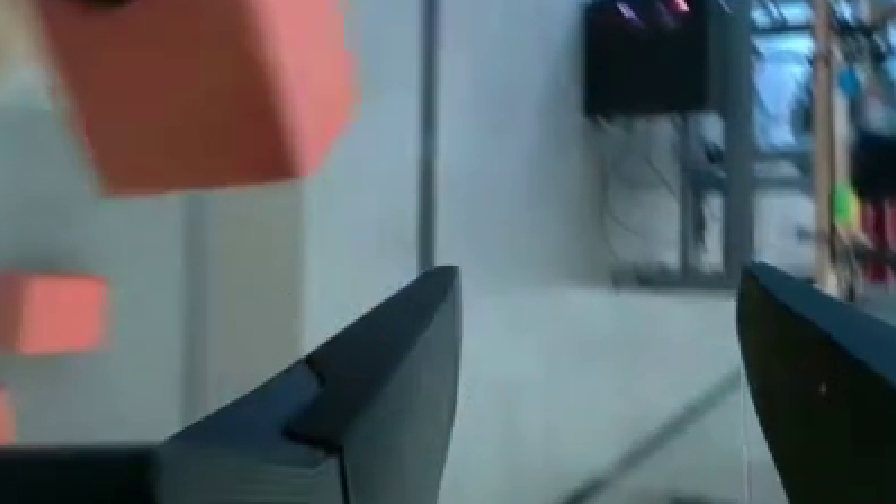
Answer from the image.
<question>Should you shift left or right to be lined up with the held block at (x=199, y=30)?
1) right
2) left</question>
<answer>2</answer>
